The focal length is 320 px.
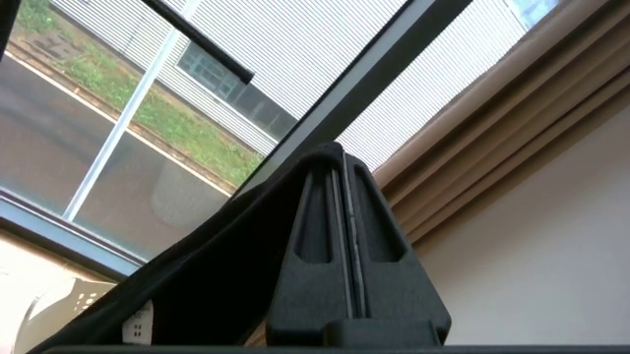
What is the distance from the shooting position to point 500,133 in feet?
2.125
